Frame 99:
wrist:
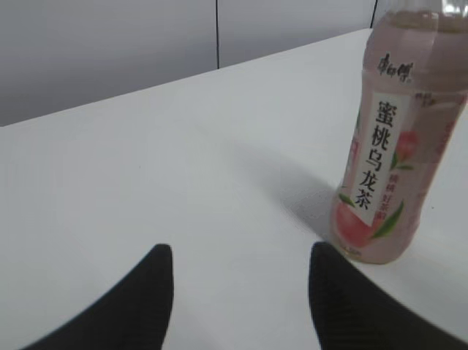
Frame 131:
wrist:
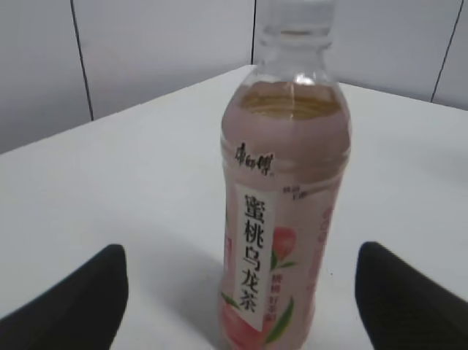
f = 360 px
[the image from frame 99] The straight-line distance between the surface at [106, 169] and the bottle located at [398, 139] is 26.1 cm.
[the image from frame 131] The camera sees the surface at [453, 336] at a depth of 7.2 cm.
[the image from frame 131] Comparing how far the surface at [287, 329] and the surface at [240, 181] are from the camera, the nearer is the surface at [240, 181].
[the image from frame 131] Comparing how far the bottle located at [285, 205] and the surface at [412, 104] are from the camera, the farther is the surface at [412, 104].
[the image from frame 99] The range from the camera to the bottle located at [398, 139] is 22.0 cm.
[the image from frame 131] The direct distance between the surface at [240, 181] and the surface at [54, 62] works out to 49.2 cm.
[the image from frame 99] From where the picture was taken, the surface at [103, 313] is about 7.8 cm away.
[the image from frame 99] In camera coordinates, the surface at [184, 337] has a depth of 21.4 cm.
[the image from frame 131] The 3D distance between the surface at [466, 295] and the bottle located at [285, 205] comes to 21.4 cm.
